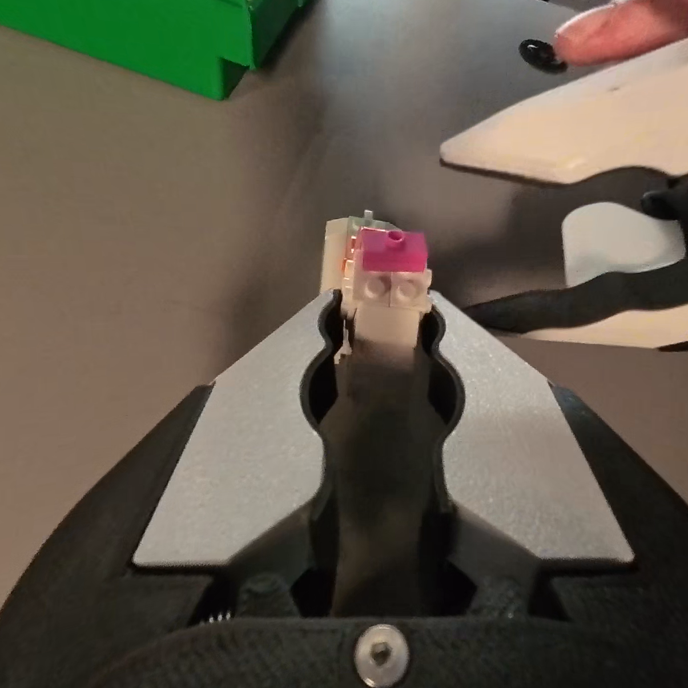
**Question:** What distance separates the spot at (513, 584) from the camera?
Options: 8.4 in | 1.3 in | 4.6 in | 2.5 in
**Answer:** 2.5 in

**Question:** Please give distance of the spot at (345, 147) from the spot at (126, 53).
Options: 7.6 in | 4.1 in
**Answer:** 4.1 in

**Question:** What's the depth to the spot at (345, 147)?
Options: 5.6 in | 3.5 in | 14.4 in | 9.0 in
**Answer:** 9.0 in

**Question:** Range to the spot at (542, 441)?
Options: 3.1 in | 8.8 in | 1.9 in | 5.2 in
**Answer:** 3.1 in

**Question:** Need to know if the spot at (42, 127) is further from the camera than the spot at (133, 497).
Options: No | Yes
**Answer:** Yes

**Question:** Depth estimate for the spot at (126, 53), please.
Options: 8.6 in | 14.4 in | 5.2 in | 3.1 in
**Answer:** 8.6 in

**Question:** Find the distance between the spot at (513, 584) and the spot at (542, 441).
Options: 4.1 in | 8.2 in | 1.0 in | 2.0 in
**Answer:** 1.0 in

